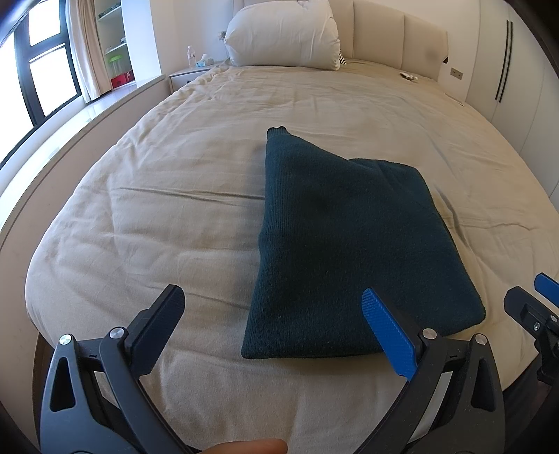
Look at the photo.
Prompt: Compare the spot at <398, 78> with the spot at <341, 103>: which one is closer to the camera?
Response: The spot at <341, 103>

Prompt: Compare the spot at <154, 60> with the spot at <125, 160>: which one is closer to the camera?
Response: The spot at <125, 160>

Prompt: Compare the spot at <288, 53> with the spot at <442, 311>: which one is closer to the camera?
Response: The spot at <442, 311>

Prompt: Give me the direct distance from the spot at <398, 78> to the spot at <125, 160>. Give it in cm. A rough figure will do. Write numbers in words.
Response: One hundred fifty centimetres

